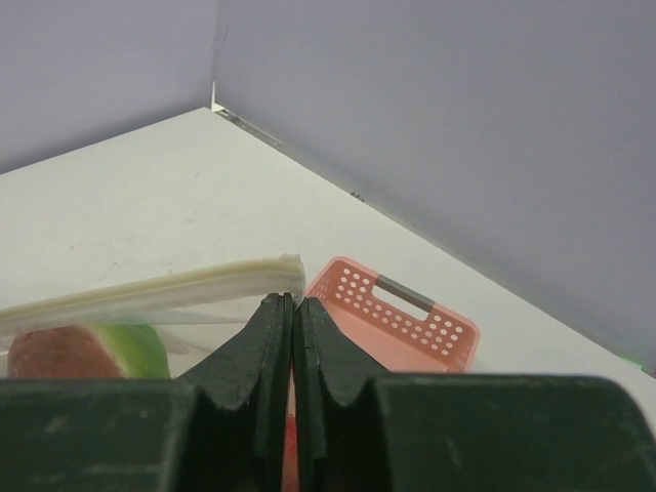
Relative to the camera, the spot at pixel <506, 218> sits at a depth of 0.755 meters.
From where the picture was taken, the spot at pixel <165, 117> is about 0.961 meters away.
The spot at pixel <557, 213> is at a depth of 0.701 meters.
